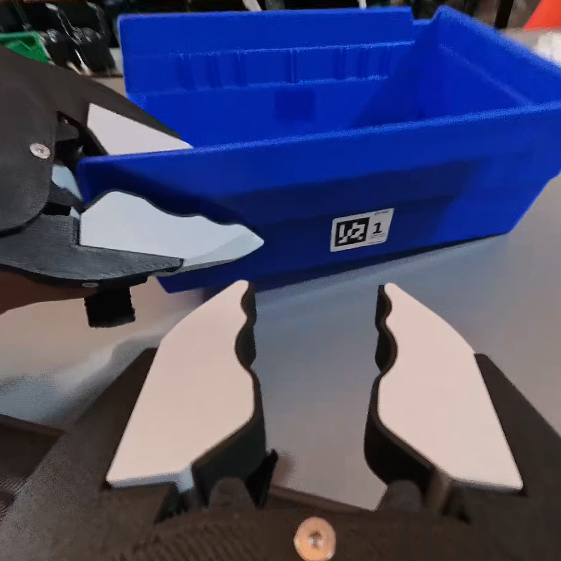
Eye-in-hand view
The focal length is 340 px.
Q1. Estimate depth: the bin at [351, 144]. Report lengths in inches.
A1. About 6.4in.

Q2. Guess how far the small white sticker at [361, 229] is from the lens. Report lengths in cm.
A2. About 21.6cm.

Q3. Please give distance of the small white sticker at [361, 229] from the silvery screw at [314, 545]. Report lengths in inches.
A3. About 7.4in.

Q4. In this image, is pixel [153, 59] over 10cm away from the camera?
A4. Yes.

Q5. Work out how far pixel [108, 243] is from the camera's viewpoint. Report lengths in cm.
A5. About 14.8cm.

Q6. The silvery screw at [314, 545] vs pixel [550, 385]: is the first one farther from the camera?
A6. No.

